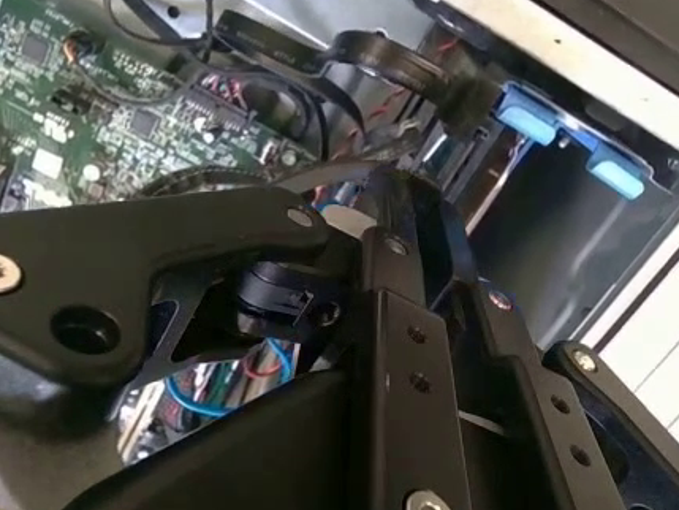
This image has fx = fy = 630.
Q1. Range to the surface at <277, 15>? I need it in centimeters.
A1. 22.0

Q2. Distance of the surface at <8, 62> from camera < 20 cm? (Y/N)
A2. N

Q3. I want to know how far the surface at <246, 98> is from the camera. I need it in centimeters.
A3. 31.3

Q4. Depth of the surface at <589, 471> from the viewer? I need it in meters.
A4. 0.082

